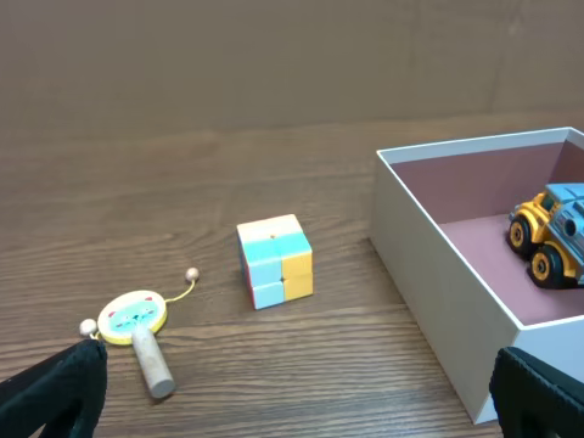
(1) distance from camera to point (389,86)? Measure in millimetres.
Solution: 577 mm.
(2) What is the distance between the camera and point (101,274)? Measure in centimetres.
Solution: 35.3 cm.
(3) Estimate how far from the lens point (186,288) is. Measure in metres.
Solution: 0.334 m.
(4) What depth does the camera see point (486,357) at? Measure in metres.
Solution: 0.210 m.
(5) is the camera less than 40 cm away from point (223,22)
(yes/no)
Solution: No.
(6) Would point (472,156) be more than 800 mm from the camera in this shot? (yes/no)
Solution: No.
